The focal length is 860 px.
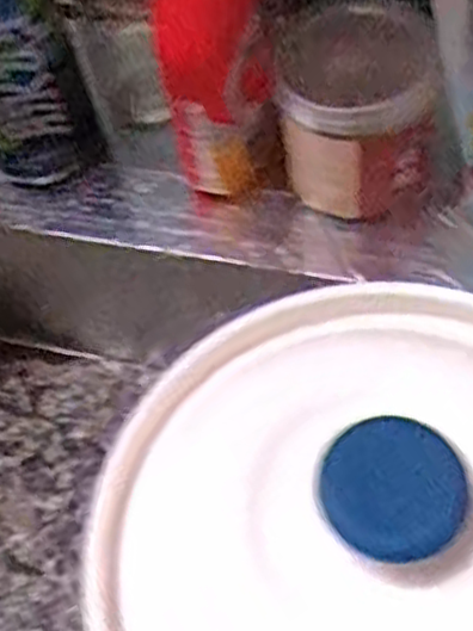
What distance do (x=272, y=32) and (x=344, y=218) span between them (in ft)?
0.352

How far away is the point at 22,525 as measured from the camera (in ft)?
1.745

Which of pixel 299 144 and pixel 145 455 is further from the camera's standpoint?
pixel 299 144

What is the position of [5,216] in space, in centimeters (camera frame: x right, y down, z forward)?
(-14.3, -6.1, 52.9)

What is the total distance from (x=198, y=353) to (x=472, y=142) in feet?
0.647

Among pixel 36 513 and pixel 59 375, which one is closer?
pixel 36 513

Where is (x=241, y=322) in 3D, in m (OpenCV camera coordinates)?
(0.002, 0.003, 0.361)

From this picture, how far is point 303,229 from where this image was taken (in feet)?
1.596

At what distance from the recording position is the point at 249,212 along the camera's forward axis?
498 mm

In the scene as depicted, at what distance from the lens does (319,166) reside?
0.454 m

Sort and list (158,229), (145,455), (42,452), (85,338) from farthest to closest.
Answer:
(85,338), (42,452), (158,229), (145,455)

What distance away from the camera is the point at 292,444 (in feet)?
1.028

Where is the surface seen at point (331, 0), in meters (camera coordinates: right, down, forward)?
(0.049, -0.162, 0.436)

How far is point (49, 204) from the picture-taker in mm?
524

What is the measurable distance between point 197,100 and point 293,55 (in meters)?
0.055

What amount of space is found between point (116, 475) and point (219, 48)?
8.16 inches

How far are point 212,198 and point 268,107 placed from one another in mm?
69

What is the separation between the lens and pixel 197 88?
1.392 feet

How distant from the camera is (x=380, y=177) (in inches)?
17.58

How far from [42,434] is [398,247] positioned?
0.262m

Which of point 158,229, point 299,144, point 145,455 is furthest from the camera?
point 158,229

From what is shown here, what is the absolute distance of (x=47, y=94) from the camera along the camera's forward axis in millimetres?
475
